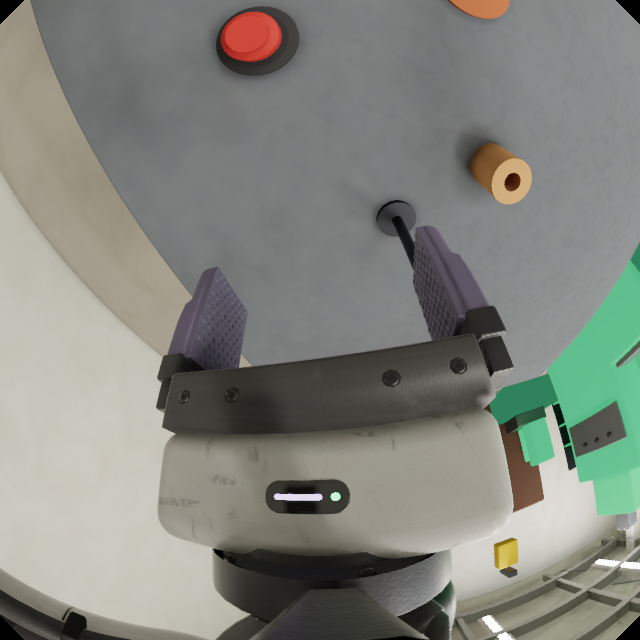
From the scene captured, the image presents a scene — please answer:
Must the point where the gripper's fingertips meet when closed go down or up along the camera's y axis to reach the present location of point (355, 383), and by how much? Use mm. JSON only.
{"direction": "down", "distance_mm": 39}

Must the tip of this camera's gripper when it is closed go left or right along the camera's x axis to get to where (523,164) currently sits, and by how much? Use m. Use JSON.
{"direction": "right", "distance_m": 0.251}

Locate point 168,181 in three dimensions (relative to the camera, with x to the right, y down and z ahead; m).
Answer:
(-0.212, -0.194, 0.289)

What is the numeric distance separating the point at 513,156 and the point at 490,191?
60 mm

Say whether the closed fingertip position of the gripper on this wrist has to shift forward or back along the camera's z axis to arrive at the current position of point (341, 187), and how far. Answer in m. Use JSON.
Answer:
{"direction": "forward", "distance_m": 0.192}

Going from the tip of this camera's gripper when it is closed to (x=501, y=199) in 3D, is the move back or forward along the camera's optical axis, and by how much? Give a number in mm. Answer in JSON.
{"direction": "forward", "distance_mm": 130}

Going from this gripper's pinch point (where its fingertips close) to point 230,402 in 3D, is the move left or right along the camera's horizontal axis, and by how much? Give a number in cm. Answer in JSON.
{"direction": "left", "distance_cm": 2.5}

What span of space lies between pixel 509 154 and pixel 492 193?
2.37 inches

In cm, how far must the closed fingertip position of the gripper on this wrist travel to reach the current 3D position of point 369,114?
25.2

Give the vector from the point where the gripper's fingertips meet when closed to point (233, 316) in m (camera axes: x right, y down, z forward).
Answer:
(-0.045, 0.021, 0.001)

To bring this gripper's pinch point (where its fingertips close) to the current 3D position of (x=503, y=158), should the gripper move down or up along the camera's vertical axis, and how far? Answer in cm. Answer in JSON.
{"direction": "up", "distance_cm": 17.2}

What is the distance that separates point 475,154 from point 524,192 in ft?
0.275

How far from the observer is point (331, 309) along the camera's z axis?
1.716ft

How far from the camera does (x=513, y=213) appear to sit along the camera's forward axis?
33.2cm

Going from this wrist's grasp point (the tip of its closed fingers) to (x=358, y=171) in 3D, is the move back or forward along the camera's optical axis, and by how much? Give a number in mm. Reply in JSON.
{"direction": "forward", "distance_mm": 173}

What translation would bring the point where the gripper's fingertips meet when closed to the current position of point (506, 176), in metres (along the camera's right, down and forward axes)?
(0.230, -0.154, 0.103)

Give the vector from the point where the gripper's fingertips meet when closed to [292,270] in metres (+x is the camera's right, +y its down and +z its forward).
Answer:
(-0.047, -0.061, 0.309)

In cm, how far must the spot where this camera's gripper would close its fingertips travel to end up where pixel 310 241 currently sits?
28.1

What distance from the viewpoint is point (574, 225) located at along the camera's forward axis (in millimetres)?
326

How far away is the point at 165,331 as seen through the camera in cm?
200.5
